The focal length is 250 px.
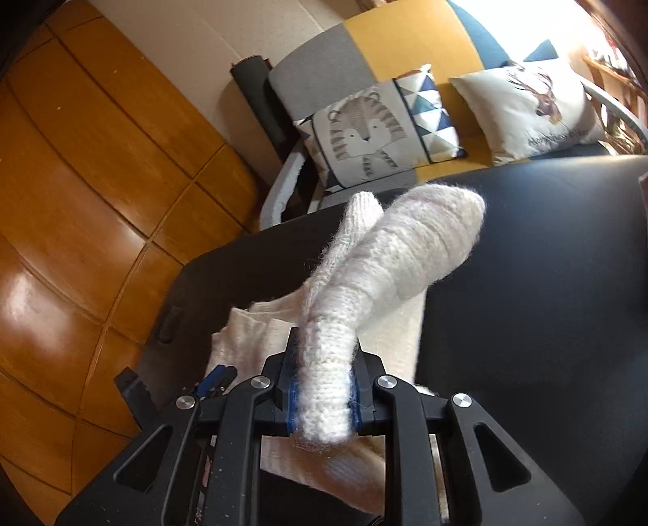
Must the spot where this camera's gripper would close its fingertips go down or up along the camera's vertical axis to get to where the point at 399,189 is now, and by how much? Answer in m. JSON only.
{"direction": "up", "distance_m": 0.179}

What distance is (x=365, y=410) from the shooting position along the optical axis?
2.65 inches

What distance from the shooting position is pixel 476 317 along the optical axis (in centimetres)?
21.3

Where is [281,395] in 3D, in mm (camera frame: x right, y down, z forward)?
(-13, 41, 73)

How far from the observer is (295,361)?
9.0 cm

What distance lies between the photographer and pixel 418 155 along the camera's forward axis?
659 mm

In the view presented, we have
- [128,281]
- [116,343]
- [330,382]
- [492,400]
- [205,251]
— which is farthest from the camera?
[205,251]

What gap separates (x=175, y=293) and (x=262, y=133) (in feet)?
3.10

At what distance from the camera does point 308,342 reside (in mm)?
91

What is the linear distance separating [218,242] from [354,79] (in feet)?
3.02

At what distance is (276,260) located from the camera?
0.48 metres

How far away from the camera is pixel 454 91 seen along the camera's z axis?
54.2 centimetres

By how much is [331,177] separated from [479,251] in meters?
0.66

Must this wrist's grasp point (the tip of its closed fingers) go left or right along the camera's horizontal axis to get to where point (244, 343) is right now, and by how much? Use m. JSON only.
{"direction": "left", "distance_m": 0.112}

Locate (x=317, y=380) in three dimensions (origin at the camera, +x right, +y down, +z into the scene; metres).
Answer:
(-0.001, 0.038, 0.078)

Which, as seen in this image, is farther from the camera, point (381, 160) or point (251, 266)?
point (381, 160)

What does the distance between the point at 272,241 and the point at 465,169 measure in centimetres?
57.6

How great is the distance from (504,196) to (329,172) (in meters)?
0.63

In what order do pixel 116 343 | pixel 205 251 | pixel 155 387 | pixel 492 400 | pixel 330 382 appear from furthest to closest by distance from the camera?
pixel 205 251, pixel 116 343, pixel 155 387, pixel 492 400, pixel 330 382

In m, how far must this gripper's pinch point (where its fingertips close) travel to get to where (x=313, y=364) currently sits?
0.05

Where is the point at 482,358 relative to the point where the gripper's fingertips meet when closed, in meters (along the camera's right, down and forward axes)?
(0.152, 0.047, 0.057)

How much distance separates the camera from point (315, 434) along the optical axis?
0.217 ft

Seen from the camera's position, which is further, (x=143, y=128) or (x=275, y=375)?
(x=143, y=128)

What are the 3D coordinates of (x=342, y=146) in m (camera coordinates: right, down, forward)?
(0.074, -0.401, 0.736)

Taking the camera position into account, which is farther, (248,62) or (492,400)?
(248,62)

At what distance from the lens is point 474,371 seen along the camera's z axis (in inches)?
7.23

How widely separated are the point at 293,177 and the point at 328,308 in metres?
0.77
